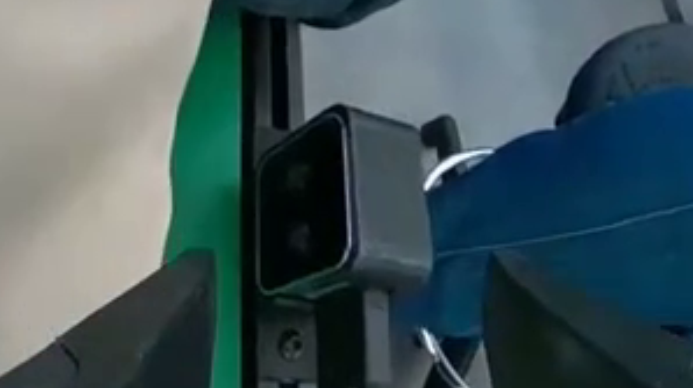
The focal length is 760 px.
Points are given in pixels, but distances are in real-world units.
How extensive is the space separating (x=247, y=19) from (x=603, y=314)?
201 millimetres

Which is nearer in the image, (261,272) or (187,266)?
(187,266)

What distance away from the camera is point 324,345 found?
208 mm

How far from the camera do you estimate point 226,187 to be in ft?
0.764

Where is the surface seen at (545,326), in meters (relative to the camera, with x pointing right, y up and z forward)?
(0.022, -0.015, 0.087)

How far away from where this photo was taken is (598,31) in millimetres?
1835

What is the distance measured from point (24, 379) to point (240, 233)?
0.540 ft

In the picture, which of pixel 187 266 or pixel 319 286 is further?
pixel 319 286

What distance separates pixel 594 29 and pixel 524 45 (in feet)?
0.875

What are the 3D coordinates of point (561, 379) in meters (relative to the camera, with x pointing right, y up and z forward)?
(0.023, -0.020, 0.084)

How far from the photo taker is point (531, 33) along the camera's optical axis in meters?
1.692

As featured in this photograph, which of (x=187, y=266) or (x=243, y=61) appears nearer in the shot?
(x=187, y=266)

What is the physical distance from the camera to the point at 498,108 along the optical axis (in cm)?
154.1

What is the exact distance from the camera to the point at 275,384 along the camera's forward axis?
21.6cm

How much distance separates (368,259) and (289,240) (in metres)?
0.029

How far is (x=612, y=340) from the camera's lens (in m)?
0.080

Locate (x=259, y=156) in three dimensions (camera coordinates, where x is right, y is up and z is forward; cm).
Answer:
(-2.9, 1.2, 24.1)

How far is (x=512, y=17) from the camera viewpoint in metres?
1.677

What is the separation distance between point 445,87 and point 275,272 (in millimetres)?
1306

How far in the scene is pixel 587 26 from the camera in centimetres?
182.0

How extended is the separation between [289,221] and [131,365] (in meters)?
0.140
